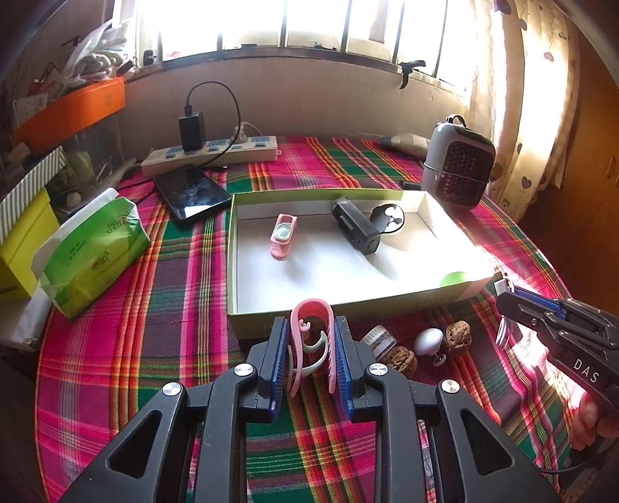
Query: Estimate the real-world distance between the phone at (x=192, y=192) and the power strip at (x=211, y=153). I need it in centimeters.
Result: They're about 11.0 cm apart.
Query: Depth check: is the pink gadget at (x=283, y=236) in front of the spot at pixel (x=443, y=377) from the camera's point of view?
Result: No
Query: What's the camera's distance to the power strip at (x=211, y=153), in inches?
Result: Its depth is about 13.7 in.
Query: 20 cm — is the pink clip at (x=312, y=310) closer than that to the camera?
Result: Yes
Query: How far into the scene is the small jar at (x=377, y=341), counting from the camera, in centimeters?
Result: Roughly 14.8 cm from the viewpoint.
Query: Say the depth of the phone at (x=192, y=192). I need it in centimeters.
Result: That's 28.6 cm.
